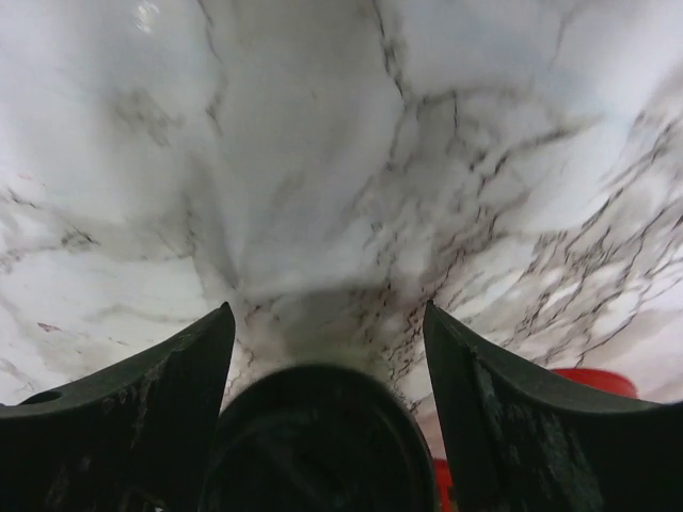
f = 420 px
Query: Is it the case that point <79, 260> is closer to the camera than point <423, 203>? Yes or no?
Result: No
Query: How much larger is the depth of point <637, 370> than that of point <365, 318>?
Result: 3.8cm
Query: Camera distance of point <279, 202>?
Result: 12.8cm
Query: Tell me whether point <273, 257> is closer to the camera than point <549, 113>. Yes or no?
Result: No
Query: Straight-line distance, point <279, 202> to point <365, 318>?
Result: 7.2cm
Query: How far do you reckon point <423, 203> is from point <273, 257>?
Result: 5.5cm
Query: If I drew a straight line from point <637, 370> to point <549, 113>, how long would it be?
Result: 17.8cm
